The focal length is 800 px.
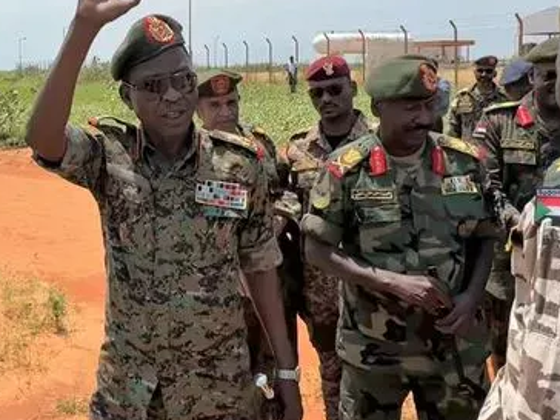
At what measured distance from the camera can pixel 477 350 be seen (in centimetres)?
309

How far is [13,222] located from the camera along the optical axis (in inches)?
393

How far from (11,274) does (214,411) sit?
17.9ft

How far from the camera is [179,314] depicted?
2549 mm

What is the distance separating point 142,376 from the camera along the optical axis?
2.54 metres

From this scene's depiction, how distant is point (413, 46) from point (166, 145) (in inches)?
1385

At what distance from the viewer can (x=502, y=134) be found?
420 centimetres

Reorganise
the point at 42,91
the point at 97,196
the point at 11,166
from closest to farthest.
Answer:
the point at 42,91 < the point at 97,196 < the point at 11,166

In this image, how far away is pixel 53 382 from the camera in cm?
527

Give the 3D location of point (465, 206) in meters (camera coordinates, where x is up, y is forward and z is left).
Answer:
(0.01, 3.09, -0.71)

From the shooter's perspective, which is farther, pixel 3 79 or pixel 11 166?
pixel 3 79

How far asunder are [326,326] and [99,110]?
68.1 ft

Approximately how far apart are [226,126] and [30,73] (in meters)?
61.1

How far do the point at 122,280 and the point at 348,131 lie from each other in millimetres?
2047

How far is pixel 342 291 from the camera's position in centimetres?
331

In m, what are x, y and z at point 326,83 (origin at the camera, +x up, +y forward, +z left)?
(0.66, 4.16, -0.24)

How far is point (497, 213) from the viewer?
10.6ft

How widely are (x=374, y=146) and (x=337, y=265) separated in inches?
19.4

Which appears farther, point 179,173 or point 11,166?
point 11,166

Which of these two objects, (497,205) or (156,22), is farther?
(497,205)

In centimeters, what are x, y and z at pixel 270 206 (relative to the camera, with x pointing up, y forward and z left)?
(1, 278, 4)

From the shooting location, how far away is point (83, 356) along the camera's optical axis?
574cm

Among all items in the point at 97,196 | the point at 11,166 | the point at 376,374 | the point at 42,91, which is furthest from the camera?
the point at 11,166
